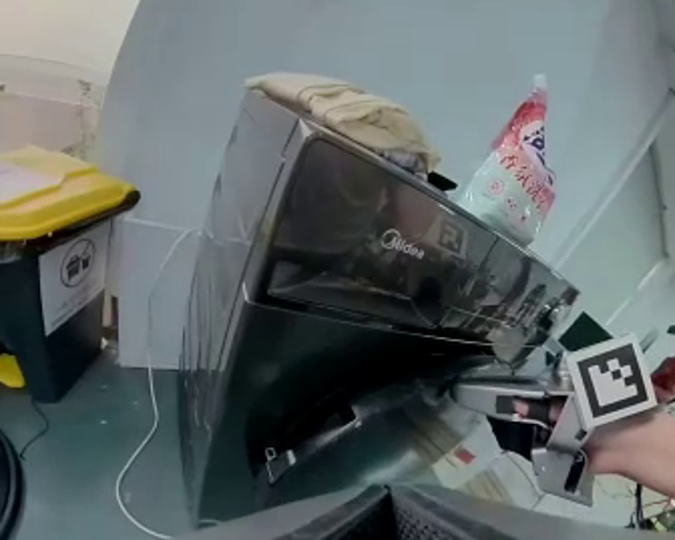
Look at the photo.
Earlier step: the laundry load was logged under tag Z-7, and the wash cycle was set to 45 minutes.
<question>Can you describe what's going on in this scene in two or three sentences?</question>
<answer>A dark Midea appliance appears tilted in the view, with a folded beige cloth and a red and white plastic pouch on top. A bin with a yellow lid stands to the left, and a white cord runs along the greenish floor. On the right, a hand is near a metal device carrying a black and white square marker.</answer>
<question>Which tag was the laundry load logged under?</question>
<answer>The laundry load was logged under tag Z-7.</answer>
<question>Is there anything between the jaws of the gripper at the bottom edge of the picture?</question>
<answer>Nothing that can be seen</answer>
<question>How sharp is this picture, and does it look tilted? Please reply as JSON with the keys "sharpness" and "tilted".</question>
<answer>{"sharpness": "somewhat soft", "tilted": true}</answer>
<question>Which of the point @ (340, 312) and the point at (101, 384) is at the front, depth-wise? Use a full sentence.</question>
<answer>Checking the point @ (340, 312) against the point at (101, 384), the one with less depth is the point @ (340, 312).</answer>
